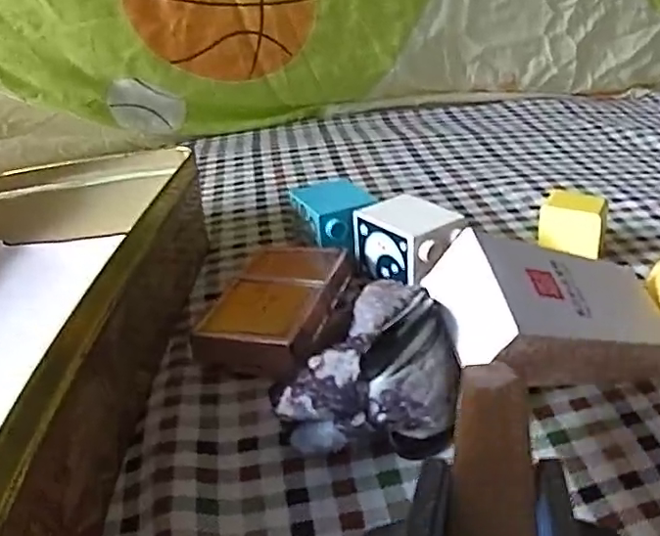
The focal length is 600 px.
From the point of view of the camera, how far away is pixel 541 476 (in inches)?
3.98

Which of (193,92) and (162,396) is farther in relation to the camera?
(193,92)

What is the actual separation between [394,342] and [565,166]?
27.5 centimetres

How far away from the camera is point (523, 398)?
126mm

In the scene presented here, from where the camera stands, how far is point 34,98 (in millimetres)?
445

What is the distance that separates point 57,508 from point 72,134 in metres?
0.407

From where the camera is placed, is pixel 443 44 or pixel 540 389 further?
pixel 443 44

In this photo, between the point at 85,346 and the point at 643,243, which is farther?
the point at 643,243

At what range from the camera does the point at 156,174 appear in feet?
1.017

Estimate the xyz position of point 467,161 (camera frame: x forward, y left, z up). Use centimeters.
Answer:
(40.6, -9.3, 7.5)

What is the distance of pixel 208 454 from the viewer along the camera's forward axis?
182 mm

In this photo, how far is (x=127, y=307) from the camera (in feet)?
0.667

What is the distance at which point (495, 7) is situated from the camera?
1.600 feet

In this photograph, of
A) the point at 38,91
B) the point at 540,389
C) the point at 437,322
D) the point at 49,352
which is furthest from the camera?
the point at 38,91

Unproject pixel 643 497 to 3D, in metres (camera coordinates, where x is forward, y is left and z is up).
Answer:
(0.144, -0.087, -0.066)

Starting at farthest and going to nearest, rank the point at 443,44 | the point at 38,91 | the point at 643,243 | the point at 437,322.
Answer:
1. the point at 443,44
2. the point at 38,91
3. the point at 643,243
4. the point at 437,322

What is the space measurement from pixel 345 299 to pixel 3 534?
0.171 metres

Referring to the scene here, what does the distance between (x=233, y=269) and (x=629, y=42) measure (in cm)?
47.4

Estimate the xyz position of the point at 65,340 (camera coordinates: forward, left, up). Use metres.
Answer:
(0.159, 0.077, -0.018)

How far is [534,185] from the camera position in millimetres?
356

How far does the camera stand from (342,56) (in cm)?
48.0

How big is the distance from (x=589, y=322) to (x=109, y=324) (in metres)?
0.151

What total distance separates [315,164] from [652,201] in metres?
0.228
